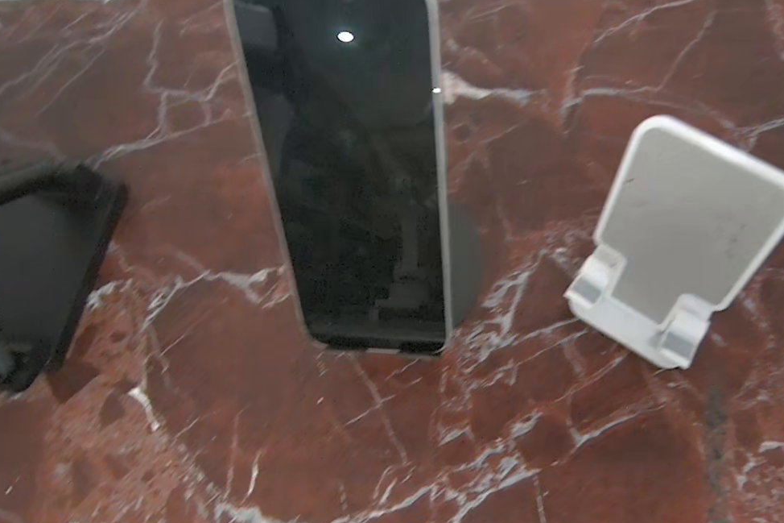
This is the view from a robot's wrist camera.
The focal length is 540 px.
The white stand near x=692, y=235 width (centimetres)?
approx. 6.7 centimetres
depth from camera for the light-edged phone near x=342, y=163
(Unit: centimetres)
approx. 21.0 centimetres
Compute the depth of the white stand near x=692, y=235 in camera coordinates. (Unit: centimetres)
approx. 22.5 centimetres
